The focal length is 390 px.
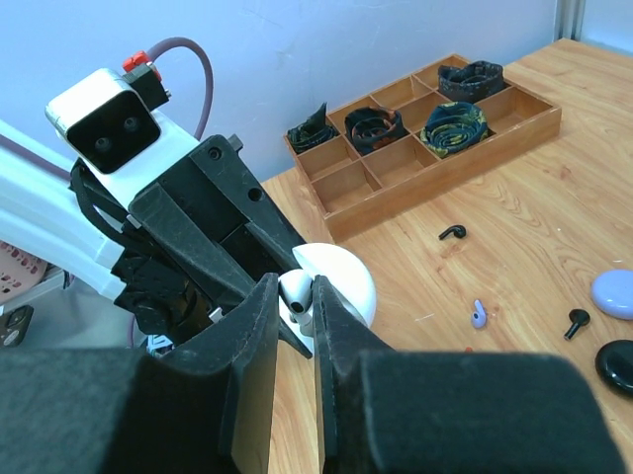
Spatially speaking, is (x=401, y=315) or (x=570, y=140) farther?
(x=570, y=140)

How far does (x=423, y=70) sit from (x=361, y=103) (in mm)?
128

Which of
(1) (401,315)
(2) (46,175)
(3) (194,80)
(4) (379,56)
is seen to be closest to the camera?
(2) (46,175)

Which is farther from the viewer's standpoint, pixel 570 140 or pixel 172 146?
pixel 570 140

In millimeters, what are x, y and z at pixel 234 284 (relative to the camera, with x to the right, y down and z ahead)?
(-39, 25, 192)

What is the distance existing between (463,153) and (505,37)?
1.198 feet

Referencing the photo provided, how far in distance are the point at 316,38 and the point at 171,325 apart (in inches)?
19.15

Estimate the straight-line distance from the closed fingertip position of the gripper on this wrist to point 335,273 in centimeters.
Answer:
1.7

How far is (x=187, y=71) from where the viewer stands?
59.0 cm

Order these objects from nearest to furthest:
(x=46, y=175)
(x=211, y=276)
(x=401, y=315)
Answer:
(x=211, y=276) → (x=46, y=175) → (x=401, y=315)

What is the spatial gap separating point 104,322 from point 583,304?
62.4 centimetres

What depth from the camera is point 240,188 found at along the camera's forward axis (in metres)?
0.211

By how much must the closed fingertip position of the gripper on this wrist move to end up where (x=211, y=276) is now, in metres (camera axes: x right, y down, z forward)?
(-0.046, 0.002, 0.047)

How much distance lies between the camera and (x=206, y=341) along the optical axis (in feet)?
0.276

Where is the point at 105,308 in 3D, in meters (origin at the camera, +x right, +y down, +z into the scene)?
(-0.332, 0.118, 0.609)

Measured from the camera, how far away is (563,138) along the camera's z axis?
52.8 cm

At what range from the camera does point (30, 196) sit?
30.5cm

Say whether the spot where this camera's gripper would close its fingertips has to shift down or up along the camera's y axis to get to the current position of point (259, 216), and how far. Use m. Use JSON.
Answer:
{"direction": "up", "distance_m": 0.029}

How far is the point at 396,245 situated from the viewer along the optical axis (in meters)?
0.499

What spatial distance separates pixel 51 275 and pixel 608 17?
1.079 meters

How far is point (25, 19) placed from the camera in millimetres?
494

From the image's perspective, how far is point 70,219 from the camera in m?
0.320

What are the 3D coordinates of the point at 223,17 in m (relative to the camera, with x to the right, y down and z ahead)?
(-0.133, -0.319, 0.559)

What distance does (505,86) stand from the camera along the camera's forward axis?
0.575 metres

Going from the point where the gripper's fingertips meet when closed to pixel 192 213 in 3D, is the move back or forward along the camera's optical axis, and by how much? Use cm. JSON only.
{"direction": "forward", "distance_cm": 7.4}

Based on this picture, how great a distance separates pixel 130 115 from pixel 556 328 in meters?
0.396

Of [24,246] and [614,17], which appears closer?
[24,246]
